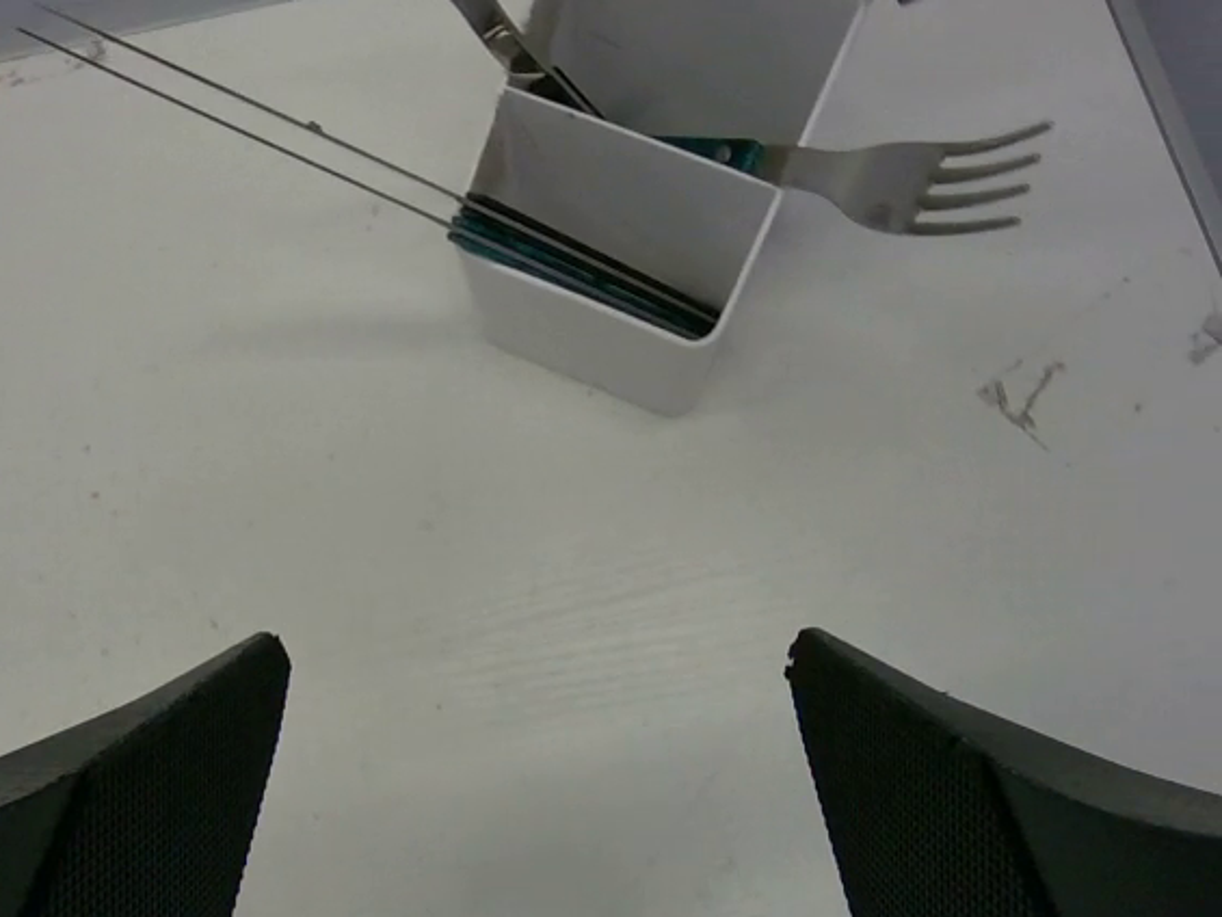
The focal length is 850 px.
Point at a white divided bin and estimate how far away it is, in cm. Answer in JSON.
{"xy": [667, 65], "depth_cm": 28.9}
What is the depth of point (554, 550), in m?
0.326
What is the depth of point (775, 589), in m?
0.319
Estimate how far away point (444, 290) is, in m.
0.351
